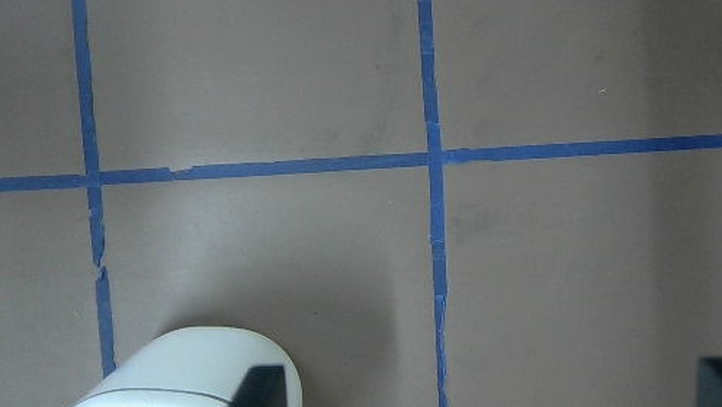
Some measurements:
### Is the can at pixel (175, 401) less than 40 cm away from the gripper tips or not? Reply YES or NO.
YES.

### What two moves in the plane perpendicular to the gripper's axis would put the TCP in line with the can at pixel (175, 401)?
15.3 cm left and 10.4 cm down.

